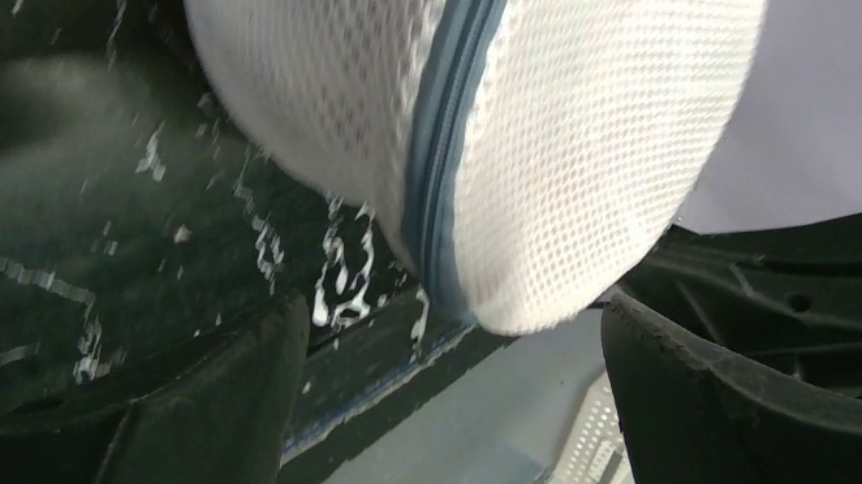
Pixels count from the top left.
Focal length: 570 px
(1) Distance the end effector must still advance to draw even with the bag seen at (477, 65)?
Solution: 0.012 m
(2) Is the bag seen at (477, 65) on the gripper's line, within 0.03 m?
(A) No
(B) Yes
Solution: A
